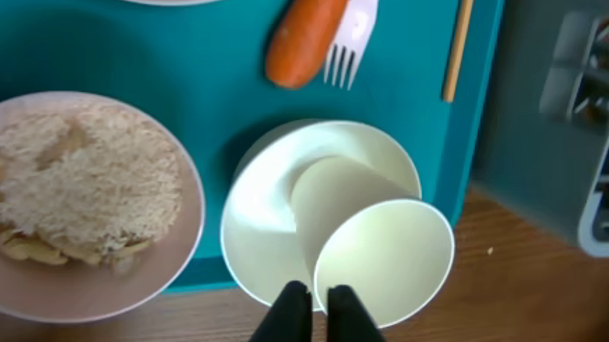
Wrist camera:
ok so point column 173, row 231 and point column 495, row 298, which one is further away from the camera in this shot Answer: point column 495, row 298
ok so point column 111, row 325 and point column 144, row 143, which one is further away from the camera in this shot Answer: point column 111, row 325
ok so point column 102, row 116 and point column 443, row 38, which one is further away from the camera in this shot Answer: point column 443, row 38
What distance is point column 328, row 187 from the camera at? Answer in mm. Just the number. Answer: 251
